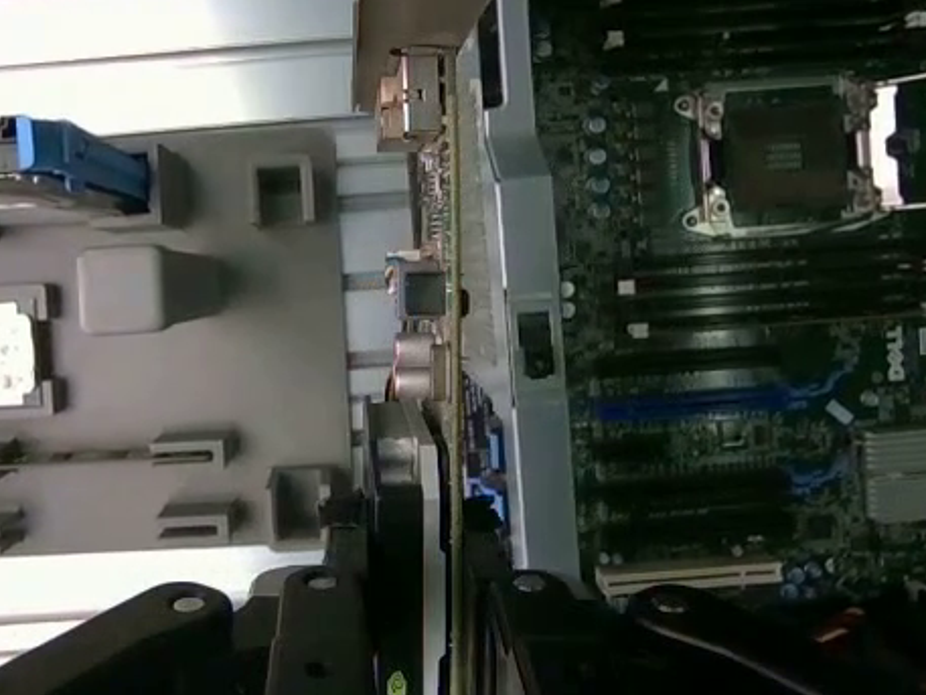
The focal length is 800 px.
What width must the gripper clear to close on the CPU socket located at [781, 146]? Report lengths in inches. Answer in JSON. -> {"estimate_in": 3.3}
